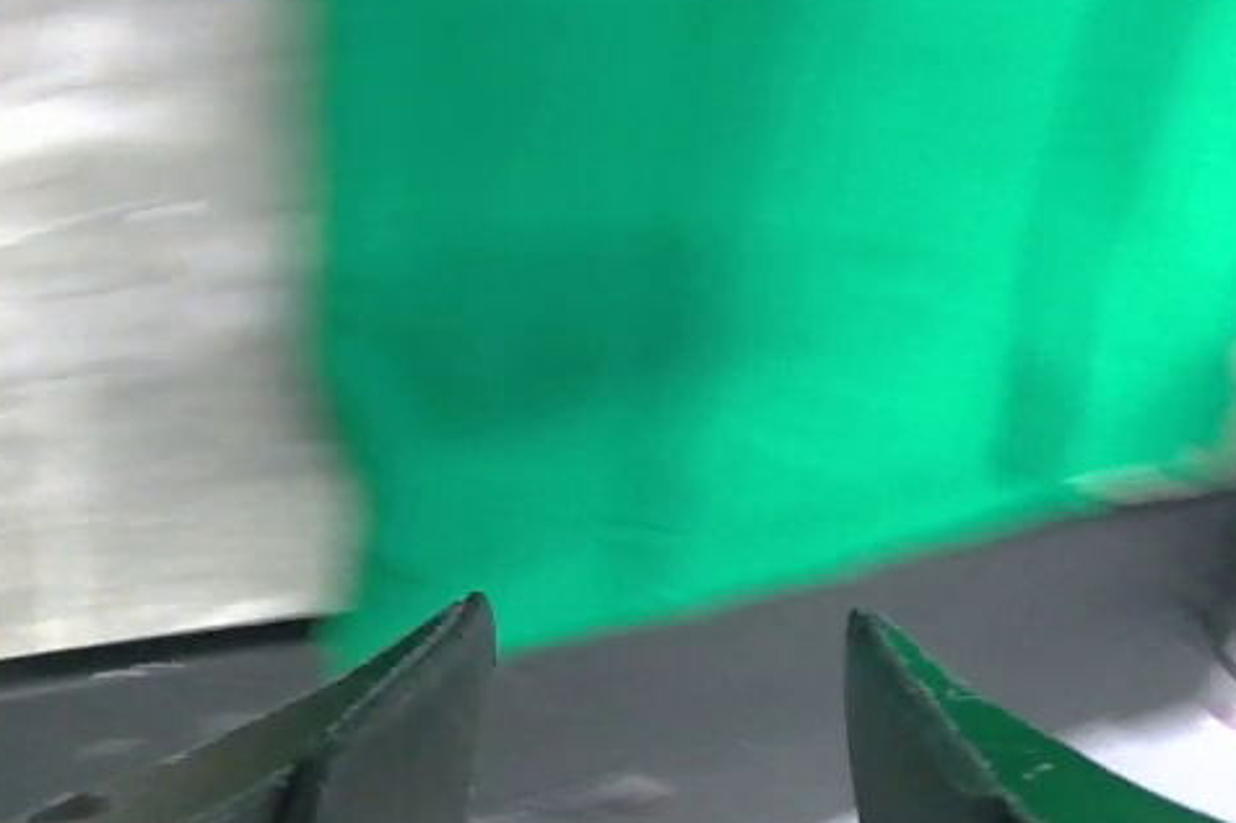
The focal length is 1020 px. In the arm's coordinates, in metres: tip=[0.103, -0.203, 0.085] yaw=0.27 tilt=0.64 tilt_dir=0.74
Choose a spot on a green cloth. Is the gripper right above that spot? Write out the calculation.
Green cloth: at (795, 221)
Going straight down, the gripper lands at: (482, 425)
Offset right in the image: about 0.071 m
Offset up in the image: about 0.028 m
Image right, in the arm's axes = (cos(yaw), sin(yaw)) = (cos(0.27), sin(0.27)) = (0.964, 0.267)
Image up, in the arm's axes = (-sin(yaw), cos(yaw)) = (-0.267, 0.964)
Move = offset right * image right + offset up * image up = 0.071 * (0.964, 0.267) + 0.028 * (-0.267, 0.964) = (0.061, 0.046) m
Goal = tip + move = (0.103, -0.203) + (0.061, 0.046) = (0.164, -0.157) m
Distance to move = sqrt(0.061^2 + 0.046^2) = 0.076 m
Lined up (within 0.02 m)? 0.076 >= 0.02, so no
